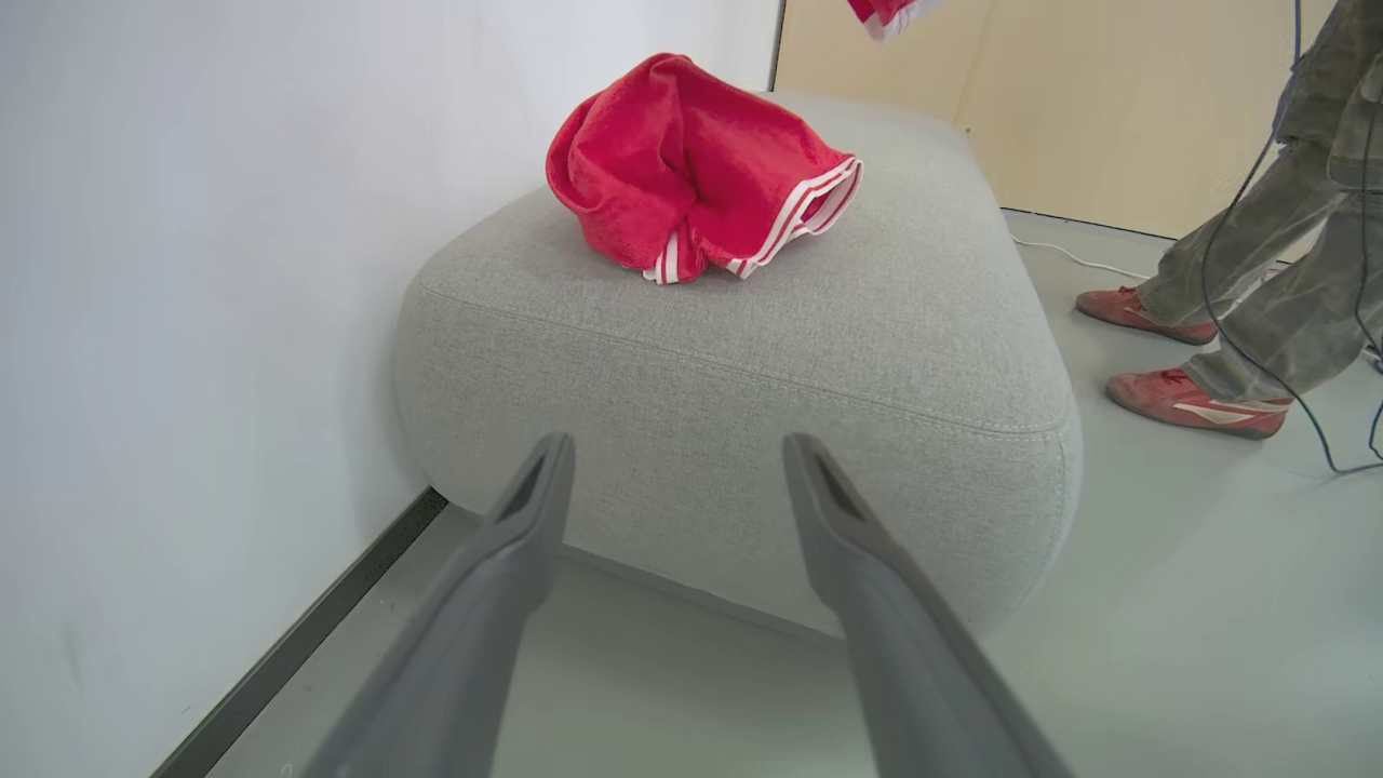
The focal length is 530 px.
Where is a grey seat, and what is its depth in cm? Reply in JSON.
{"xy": [756, 357], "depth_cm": 35.4}
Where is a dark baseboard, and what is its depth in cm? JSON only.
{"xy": [314, 627], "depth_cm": 48.6}
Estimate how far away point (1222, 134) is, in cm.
134.8
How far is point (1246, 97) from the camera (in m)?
1.291
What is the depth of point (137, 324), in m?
0.302
